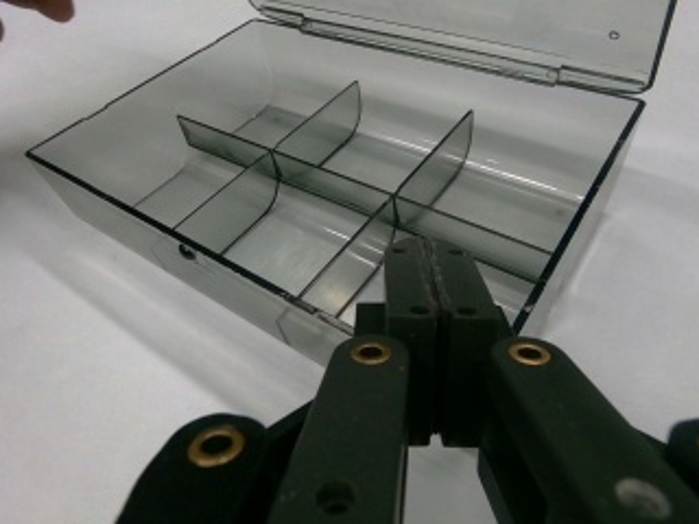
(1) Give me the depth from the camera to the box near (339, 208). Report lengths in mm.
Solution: 203
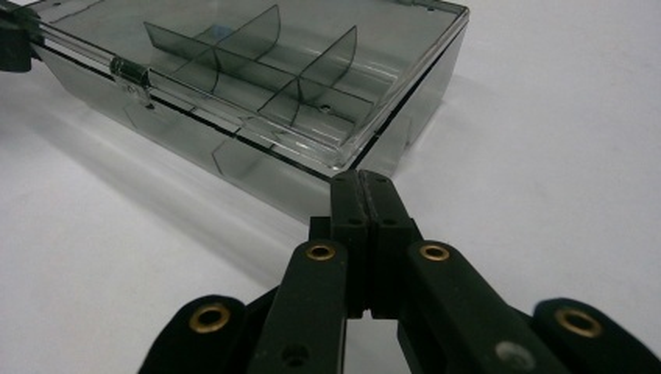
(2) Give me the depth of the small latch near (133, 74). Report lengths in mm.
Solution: 117
